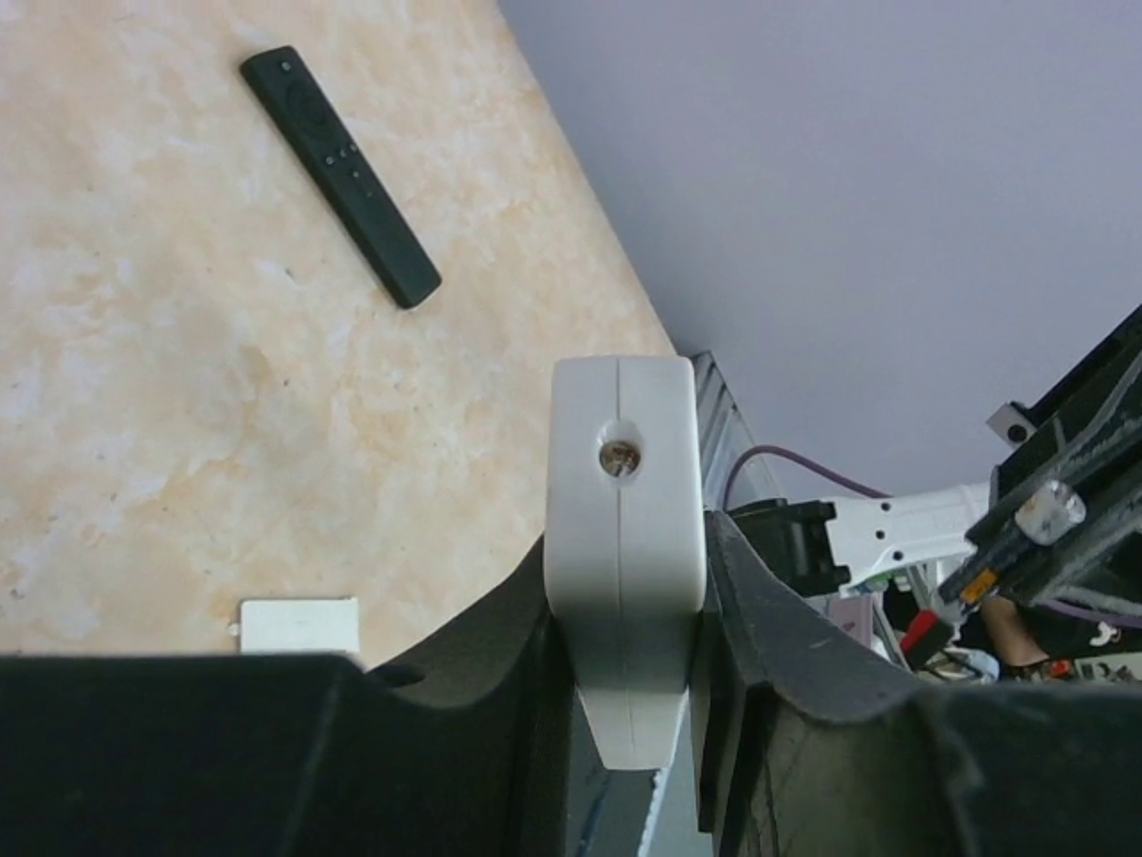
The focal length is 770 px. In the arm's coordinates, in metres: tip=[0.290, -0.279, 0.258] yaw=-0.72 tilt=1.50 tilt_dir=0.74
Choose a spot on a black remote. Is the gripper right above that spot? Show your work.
Black remote: pixel (277, 75)
Where the gripper would land: (54, 693)
Error right in the picture ~ -0.022 m (as if seen from straight overhead; perspective puts the point's pixel right of the landing spot)
Error up in the picture ~ 0.310 m
Picture right, in the arm's axes = (cos(yaw), sin(yaw)) = (cos(-0.72), sin(-0.72)) = (0.752, -0.659)
Picture up, in the arm's axes = (-sin(yaw), cos(yaw)) = (0.659, 0.752)
Move = error right * picture right + error up * picture up = -0.022 * (0.752, -0.659) + 0.310 * (0.659, 0.752) = (0.188, 0.248) m
New position = tip + move = (0.290, -0.279) + (0.188, 0.248) = (0.478, -0.031) m
Length of the move = sqrt(0.188**2 + 0.248**2) = 0.311 m
Lined up (within 0.02 m)? 0.311 >= 0.02, so no
